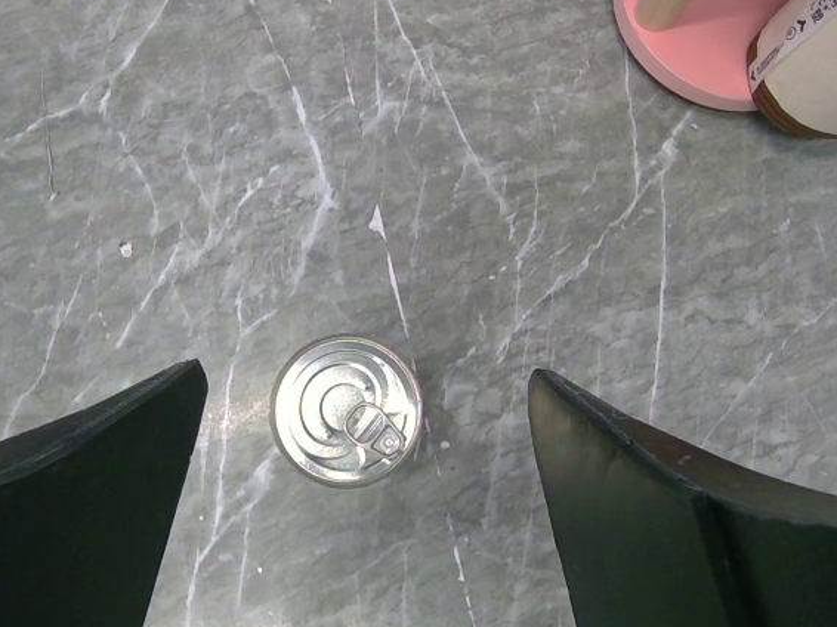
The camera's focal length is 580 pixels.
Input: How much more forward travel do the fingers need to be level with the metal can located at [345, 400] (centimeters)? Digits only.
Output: 7
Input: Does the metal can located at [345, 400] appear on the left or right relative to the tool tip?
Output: left
